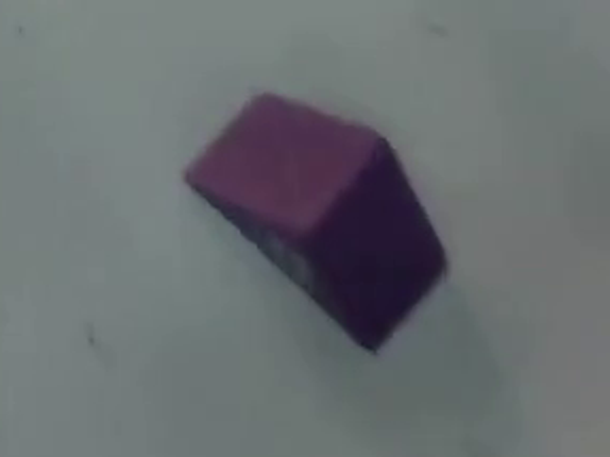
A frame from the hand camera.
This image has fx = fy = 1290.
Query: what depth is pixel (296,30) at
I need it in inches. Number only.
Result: 12.4
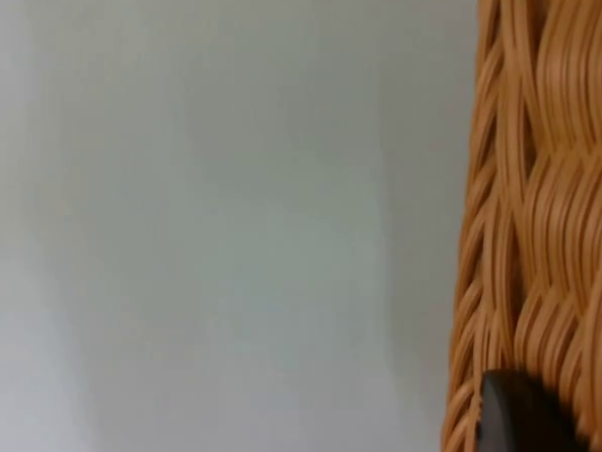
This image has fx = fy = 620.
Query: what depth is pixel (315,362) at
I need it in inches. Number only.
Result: 10.0
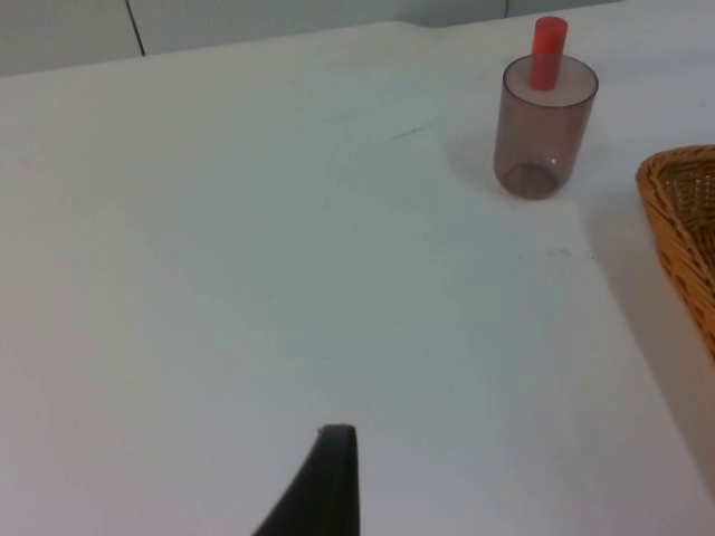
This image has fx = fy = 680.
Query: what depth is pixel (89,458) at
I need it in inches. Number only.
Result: 17.0
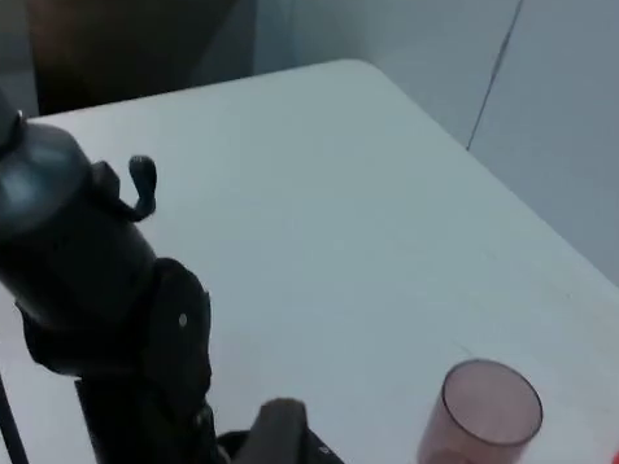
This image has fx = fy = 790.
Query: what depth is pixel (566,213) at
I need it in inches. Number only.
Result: 32.5
